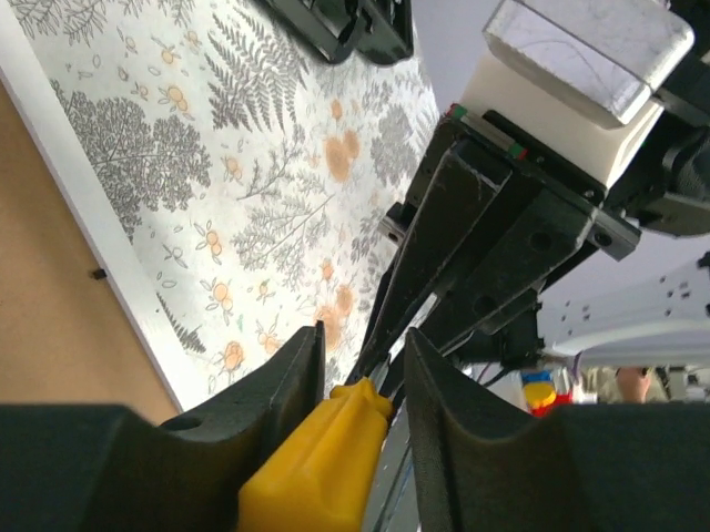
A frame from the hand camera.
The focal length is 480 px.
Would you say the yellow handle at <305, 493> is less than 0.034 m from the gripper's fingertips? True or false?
False.
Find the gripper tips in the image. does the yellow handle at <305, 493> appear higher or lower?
Lower.
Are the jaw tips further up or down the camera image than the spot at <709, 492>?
Up.
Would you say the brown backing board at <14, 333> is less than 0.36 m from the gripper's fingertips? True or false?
True.
